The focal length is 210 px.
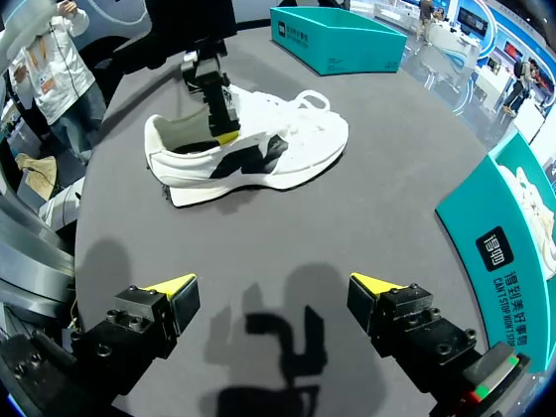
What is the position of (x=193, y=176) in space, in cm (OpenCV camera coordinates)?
(-10.2, -3.9, 23.7)

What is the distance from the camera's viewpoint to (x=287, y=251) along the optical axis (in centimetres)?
25.3

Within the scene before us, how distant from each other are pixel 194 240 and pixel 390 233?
0.27 meters

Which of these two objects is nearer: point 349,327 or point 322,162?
point 349,327

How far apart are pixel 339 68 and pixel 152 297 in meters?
0.58

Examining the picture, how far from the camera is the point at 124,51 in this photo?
9.7 cm

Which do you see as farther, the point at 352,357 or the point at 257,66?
the point at 257,66

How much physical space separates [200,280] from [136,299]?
7.03 inches

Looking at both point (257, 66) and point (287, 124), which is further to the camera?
point (257, 66)

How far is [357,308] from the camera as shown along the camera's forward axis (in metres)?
0.10

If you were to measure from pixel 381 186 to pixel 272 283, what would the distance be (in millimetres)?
212

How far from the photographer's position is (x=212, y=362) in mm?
188

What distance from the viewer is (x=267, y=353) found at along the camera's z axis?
19.5 centimetres

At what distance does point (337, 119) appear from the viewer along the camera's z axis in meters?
0.28

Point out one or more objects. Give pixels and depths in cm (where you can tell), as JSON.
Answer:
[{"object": "shoe", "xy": [254, 150], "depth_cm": 23.6}, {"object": "shoebox", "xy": [506, 241]}]

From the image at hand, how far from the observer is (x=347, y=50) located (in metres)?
0.39

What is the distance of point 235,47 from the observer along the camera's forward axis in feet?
1.91

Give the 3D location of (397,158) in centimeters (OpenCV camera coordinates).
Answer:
(21.0, -8.6, 31.9)
